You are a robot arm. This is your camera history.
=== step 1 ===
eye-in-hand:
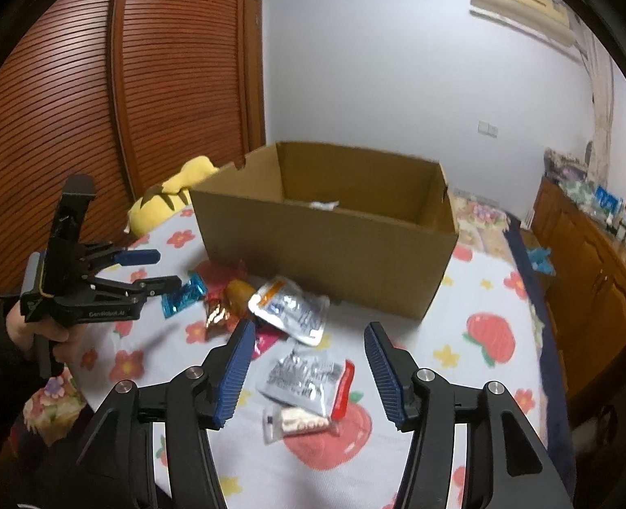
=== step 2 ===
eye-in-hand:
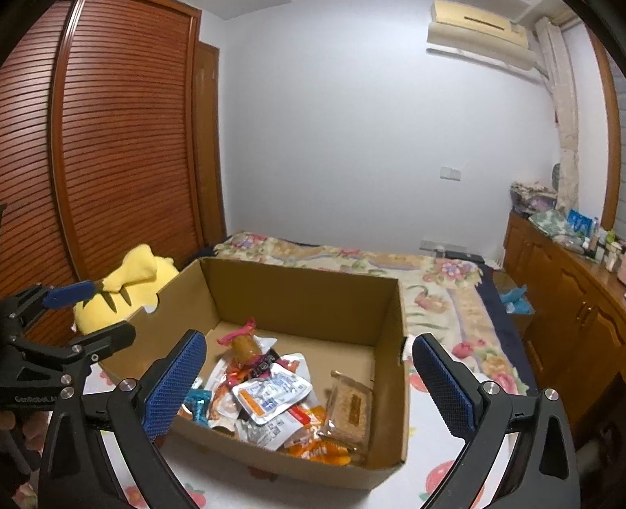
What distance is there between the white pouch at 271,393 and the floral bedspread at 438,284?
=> approximately 101.2cm
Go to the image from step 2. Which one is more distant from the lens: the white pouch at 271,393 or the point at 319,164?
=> the point at 319,164
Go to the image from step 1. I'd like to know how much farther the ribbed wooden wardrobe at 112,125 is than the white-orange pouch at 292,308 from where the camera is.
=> approximately 31.2cm
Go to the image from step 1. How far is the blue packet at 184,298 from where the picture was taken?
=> approximately 28.2cm
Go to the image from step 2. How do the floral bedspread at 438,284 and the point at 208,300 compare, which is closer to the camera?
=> the point at 208,300
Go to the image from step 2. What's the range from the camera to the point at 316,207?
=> approximately 206.1cm
